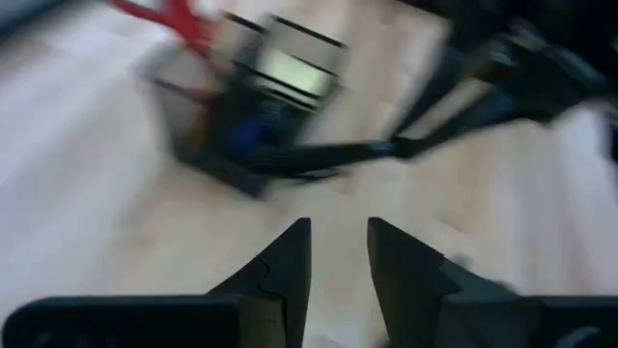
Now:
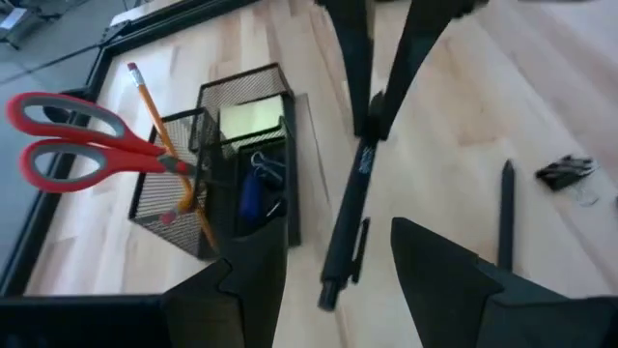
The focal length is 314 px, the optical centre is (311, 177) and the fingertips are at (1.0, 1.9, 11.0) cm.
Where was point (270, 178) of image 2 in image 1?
[275, 132]
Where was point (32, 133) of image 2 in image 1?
out of view
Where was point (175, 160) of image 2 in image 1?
[214, 56]
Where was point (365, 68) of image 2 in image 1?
[429, 103]
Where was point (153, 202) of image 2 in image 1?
[174, 73]
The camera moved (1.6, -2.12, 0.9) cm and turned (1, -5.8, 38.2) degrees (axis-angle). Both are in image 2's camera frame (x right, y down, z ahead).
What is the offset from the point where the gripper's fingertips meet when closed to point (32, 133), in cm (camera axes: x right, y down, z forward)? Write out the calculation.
In image 1: out of view, so can't triangulate
Estimated depth ≈ 18.8 cm
Right of the camera ≈ -17.0 cm
Down from the camera ≈ -2.6 cm
Offset = (right, down, depth) − fingertips = (-17.0, -2.6, 18.8) − (1.0, 1.9, 11.0) = (-18.0, -4.5, 7.8) cm
Would the fingertips close on that exact spot? no
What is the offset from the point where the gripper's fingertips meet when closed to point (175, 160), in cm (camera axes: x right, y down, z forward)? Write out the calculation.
In image 1: (214, 56)
Lens distortion: small
With the camera's turn undone = (214, 56) rotated by (-1, 5.8, -38.2) degrees = (197, 138)
Shift in x = 197 − 175 = 22 px
Pixels from centre = 197 − 311 = -114 px
Depth = (focal length × move right − pixels from centre × move ahead) / shift = (314 × 1.6 − (-114) × 0.9) / 22 = (502.4 − (-102.6)) / 22 = 605 / 22 = 27.5 cm
Right of the camera = (x − centre x) × depth / focal length = (175 − 311) × 27.5 / 314 = -11.9 cm
Down from the camera = (y − centre y) × depth / focal length = (160 − 177) × 27.5 / 314 = -1.5 cm
Offset = (right, down, depth) − fingertips = (-11.9, -1.5, 27.5) − (1.0, 1.9, 11.0) = (-12.9, -3.4, 16.5) cm
Would the fingertips close on that exact spot? no
